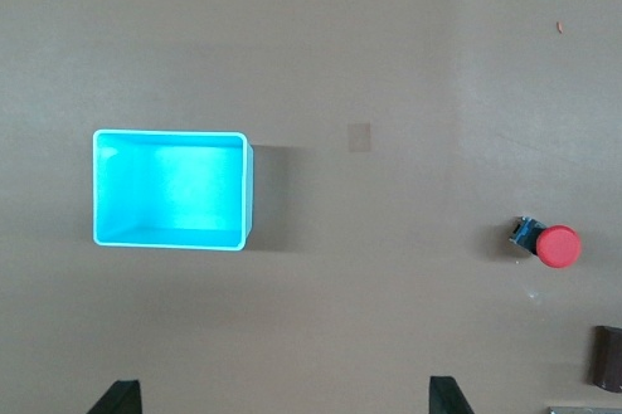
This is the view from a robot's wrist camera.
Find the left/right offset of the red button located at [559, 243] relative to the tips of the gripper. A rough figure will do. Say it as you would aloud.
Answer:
two hundred twenty-six millimetres right
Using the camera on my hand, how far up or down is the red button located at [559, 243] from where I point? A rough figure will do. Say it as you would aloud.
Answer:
four millimetres up
